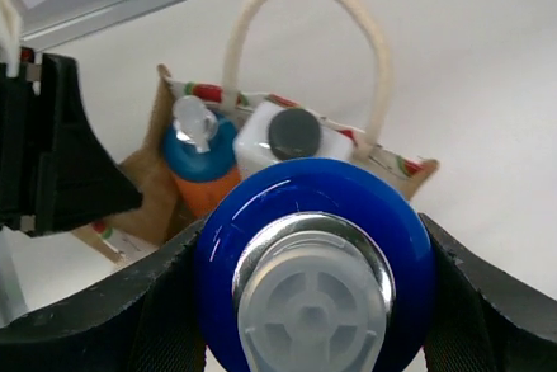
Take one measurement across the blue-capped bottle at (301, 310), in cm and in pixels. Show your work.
Real span ~ 5.2 cm
Edge pixels: (219, 362), (426, 233)
Span in the image = sqrt((426 - 219)**2 + (362 - 233)**2) = 244 px
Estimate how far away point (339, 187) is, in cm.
10.6
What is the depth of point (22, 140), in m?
0.25
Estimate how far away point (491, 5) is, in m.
0.62
